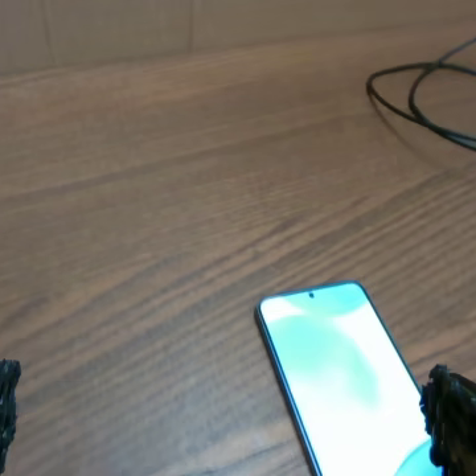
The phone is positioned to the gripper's right.
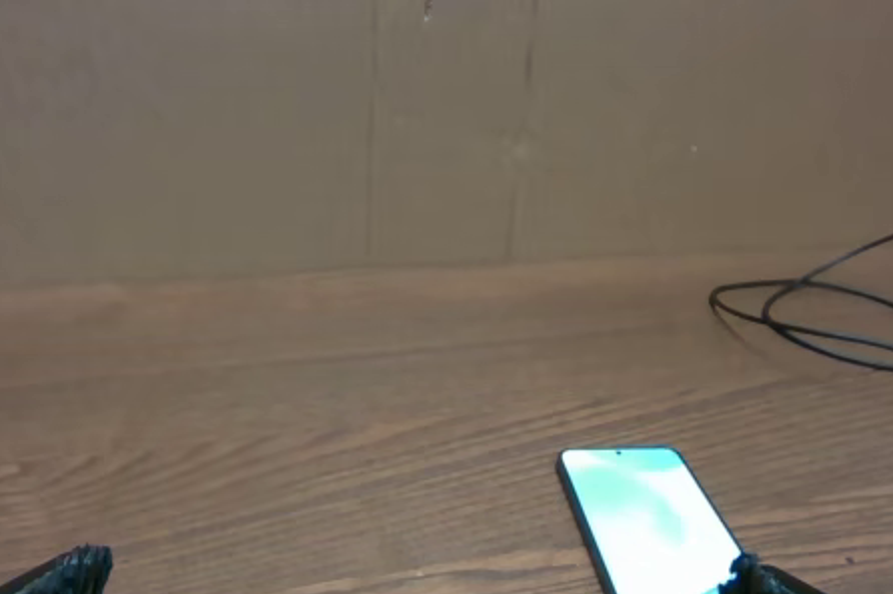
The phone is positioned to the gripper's right.
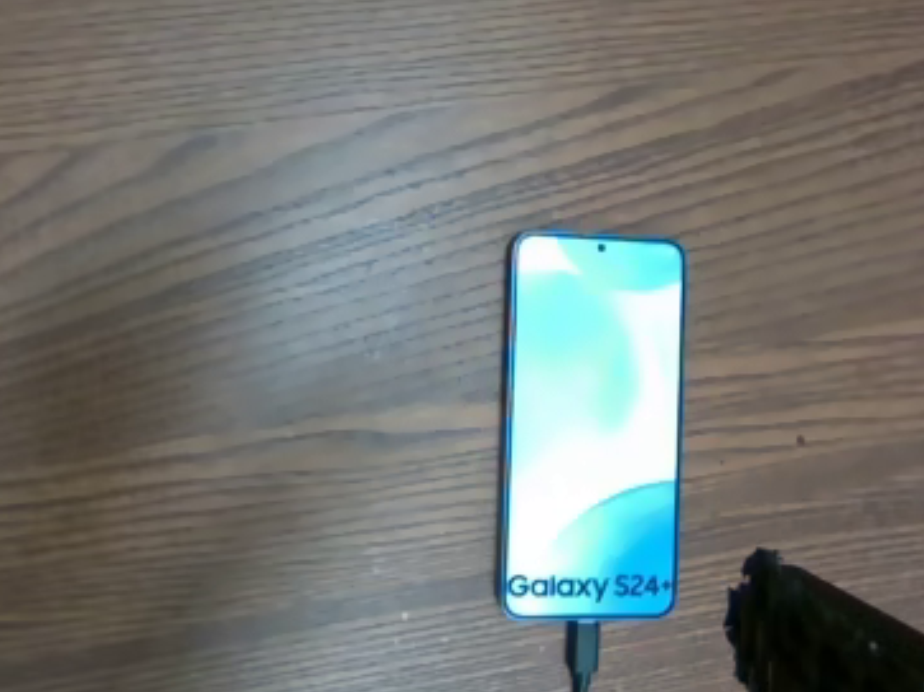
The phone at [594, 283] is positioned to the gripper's right.
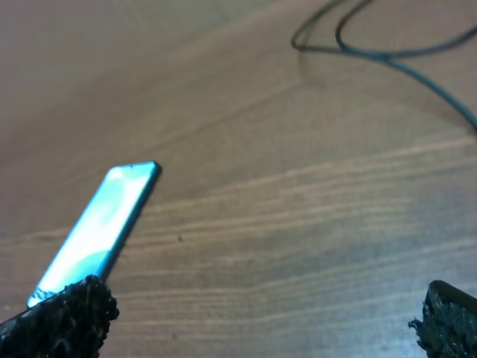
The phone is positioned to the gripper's left.
